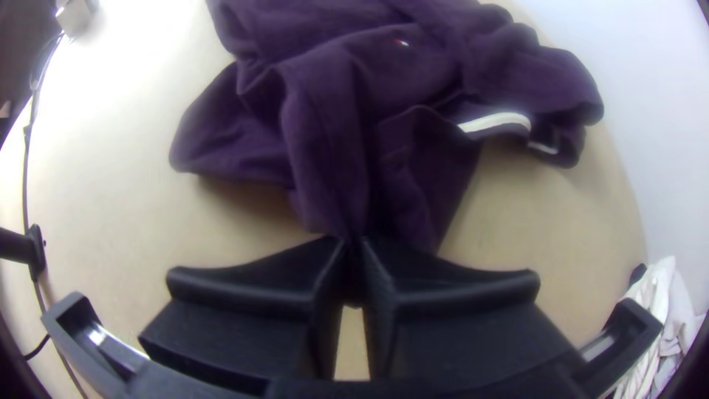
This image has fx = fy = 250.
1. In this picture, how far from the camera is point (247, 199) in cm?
Around 13.6 cm
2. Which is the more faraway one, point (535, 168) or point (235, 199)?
Point (535, 168)
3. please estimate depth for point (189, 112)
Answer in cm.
Around 12.2 cm
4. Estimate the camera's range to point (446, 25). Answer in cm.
Around 15.8 cm
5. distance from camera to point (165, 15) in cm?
Around 17.3 cm
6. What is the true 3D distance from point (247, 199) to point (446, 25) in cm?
Around 18.0 cm
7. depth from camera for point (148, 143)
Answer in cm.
Around 13.2 cm
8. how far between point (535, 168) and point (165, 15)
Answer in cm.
Around 39.4 cm
